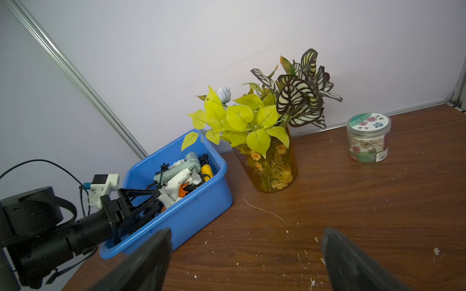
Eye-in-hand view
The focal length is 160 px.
[INFO] the small labelled jar sideways distance from gripper: 282 mm right
[INFO] the small labelled jar approach-axis distance ahead of gripper: 291 mm
[INFO] lateral correction for the blue storage box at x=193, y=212: left
[INFO] camera depth of the blue storage box: 398 mm
